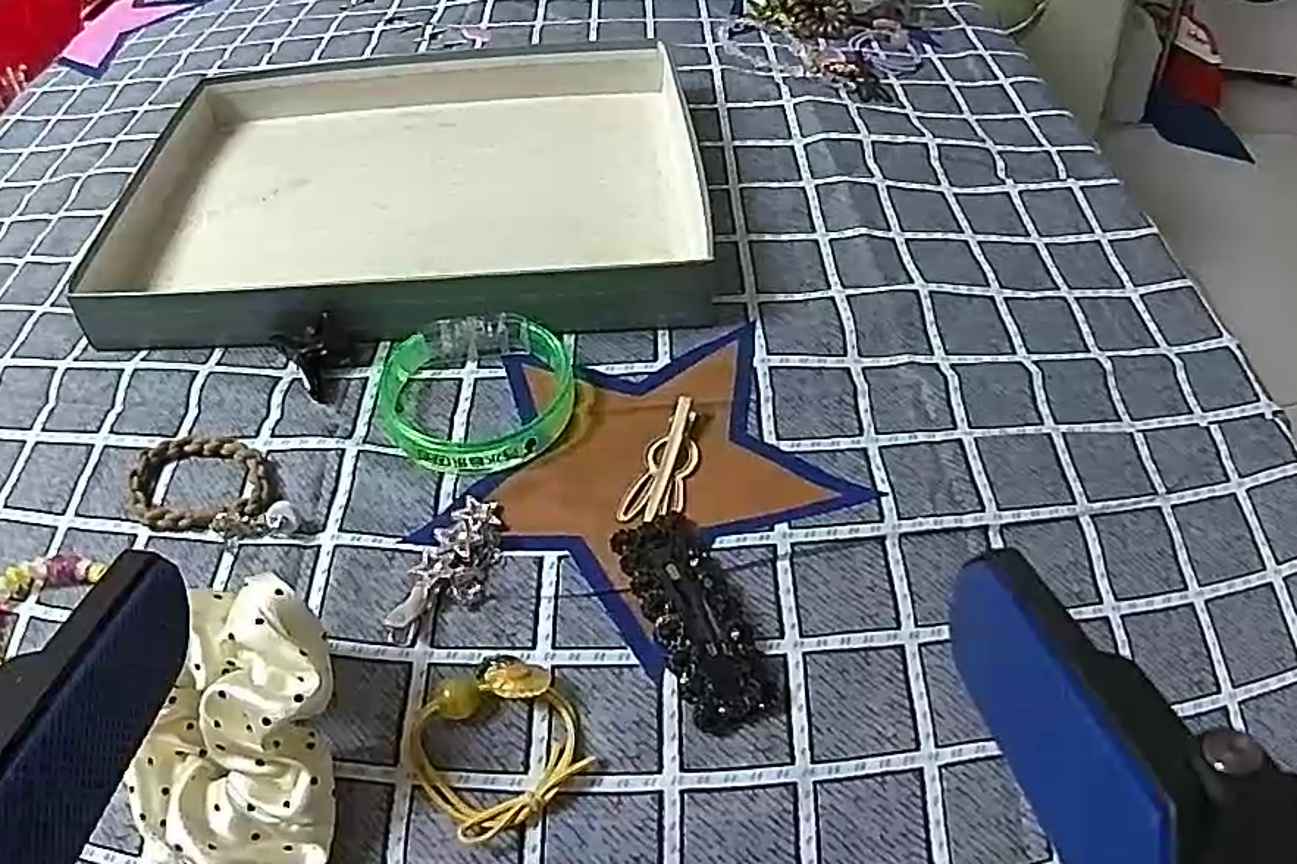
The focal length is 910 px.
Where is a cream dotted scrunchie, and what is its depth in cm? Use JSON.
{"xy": [238, 733], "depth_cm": 21.4}
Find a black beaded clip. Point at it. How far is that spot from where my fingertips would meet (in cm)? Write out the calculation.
Where the fingertips would meet: at (572, 552), depth ≈ 12.9 cm
Black beaded clip: at (701, 623), depth ≈ 27.2 cm
Forward = object depth − fingertip depth = 27.2 − 12.9 = 14.3 cm
Right of the fingertips ≈ 4.2 cm
Down from the fingertips ≈ 6.5 cm
Total distance = √(forward² + right² + down²) = √(14.3² + 4.2² + 6.5²) = 16.3 cm
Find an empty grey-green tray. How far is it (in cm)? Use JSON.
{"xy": [385, 315], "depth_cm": 37.4}
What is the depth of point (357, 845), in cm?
22.5
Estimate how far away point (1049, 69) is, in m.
1.385
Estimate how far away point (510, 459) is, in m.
0.328
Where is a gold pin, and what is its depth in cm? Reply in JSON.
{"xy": [664, 462], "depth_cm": 32.6}
